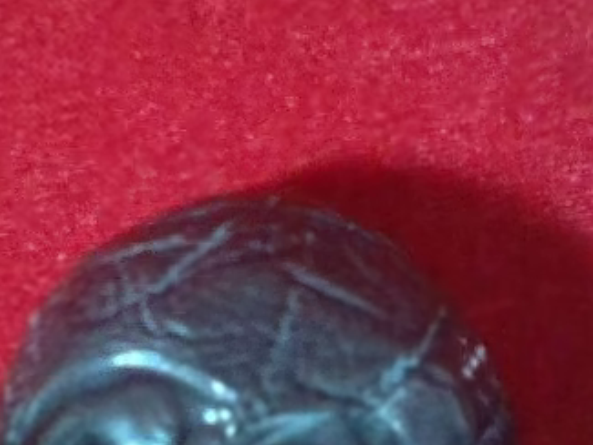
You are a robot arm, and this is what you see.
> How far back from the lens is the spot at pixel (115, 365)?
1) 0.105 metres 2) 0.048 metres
1)
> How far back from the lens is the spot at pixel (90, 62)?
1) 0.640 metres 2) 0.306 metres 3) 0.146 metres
3)
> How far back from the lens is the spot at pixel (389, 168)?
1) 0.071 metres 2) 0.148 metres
2)
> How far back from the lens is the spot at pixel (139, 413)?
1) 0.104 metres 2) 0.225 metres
1)
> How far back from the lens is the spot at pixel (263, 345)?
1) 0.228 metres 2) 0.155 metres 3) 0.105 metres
3)
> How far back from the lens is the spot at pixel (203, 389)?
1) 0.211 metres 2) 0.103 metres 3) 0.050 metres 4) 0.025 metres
2)
